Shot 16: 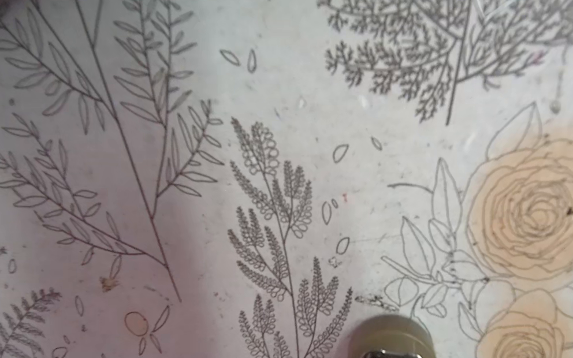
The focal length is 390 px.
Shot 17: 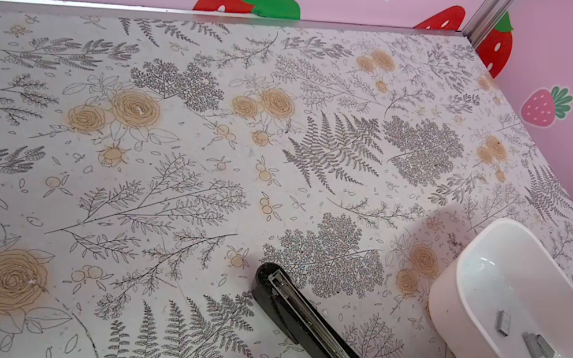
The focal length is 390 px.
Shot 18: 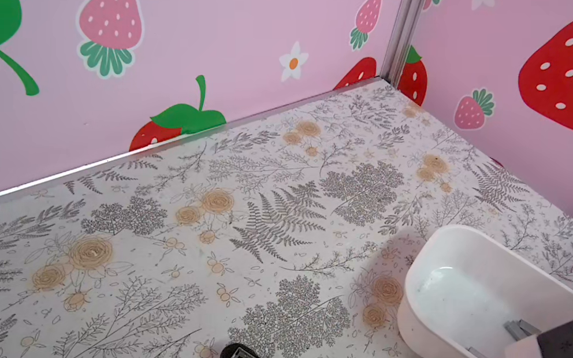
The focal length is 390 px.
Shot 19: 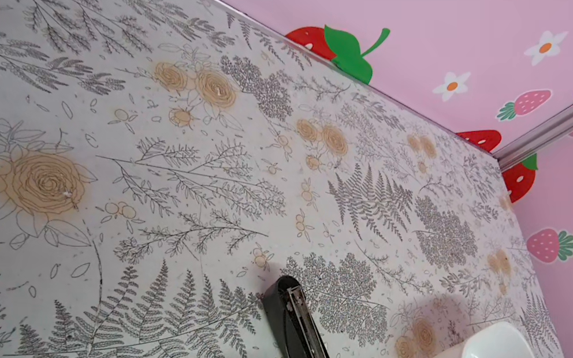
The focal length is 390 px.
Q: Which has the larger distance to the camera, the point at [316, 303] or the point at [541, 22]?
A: the point at [541, 22]
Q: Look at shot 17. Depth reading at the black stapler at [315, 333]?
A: 30.6 centimeters
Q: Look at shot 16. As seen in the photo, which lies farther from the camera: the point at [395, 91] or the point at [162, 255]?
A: the point at [162, 255]
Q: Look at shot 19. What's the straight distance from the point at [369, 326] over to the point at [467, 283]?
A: 21.7 centimeters
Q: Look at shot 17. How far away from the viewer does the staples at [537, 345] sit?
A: 40.0 centimeters
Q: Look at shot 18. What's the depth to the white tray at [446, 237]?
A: 43.5 centimeters
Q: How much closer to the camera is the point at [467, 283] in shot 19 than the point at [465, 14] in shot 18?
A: 21.5 centimeters
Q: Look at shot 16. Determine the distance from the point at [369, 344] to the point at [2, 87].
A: 12.0 centimeters
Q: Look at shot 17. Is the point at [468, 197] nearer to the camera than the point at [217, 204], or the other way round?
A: the point at [217, 204]
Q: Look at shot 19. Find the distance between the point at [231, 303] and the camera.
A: 30.4 centimeters
